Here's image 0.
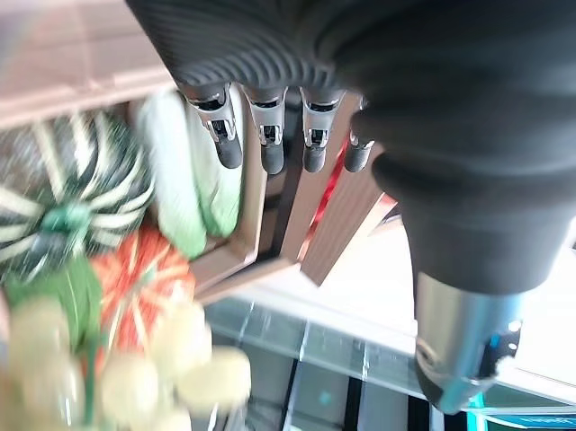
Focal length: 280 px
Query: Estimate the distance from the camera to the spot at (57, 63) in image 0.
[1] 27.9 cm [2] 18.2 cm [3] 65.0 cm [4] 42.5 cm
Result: 2
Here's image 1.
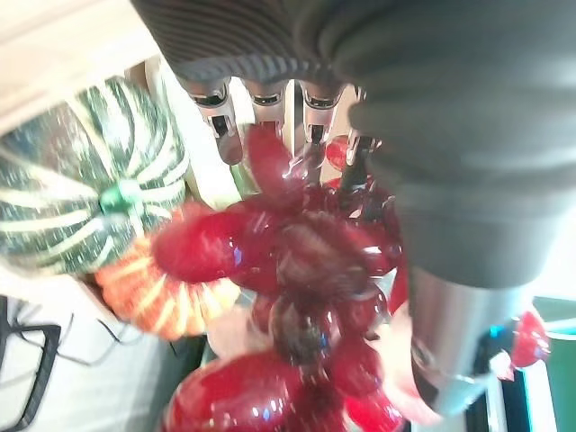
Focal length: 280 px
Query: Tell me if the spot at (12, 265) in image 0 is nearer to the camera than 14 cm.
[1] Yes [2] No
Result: 2
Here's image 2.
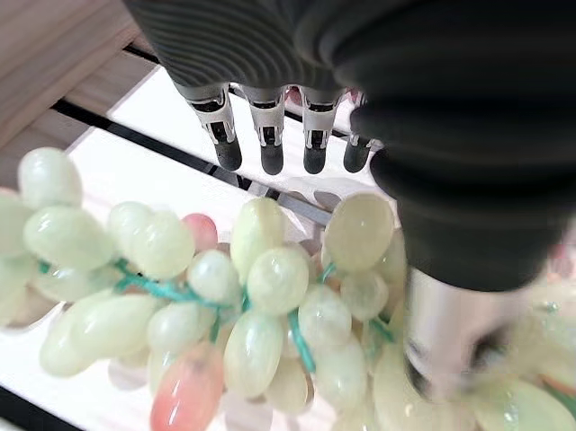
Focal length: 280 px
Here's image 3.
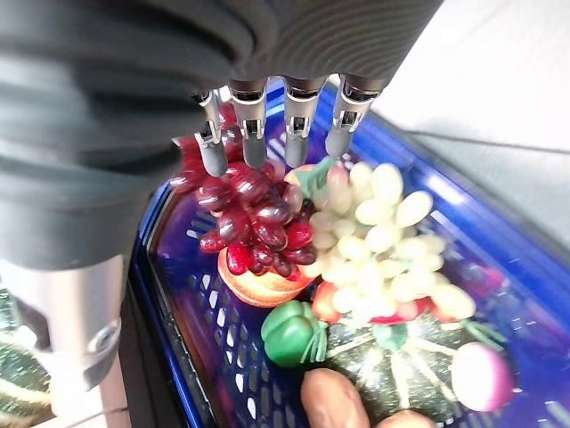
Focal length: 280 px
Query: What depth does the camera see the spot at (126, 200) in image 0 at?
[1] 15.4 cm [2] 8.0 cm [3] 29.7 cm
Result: 3
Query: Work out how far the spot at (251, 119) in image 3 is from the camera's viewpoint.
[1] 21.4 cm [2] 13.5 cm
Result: 2
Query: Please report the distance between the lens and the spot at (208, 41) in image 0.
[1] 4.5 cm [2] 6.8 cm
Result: 2
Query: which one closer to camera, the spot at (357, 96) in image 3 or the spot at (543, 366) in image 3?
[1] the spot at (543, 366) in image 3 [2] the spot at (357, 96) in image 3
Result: 2
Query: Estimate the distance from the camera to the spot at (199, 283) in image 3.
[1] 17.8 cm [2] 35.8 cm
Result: 2
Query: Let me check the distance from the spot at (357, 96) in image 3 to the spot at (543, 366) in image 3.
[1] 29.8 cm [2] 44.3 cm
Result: 1
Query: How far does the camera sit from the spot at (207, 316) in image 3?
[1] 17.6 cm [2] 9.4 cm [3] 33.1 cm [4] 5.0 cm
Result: 3
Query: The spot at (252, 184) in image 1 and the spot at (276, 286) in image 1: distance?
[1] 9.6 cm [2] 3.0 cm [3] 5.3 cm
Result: 3
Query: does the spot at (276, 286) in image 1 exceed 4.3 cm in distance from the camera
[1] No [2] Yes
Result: 2
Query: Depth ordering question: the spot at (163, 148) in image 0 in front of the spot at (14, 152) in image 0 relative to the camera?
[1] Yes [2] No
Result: 2
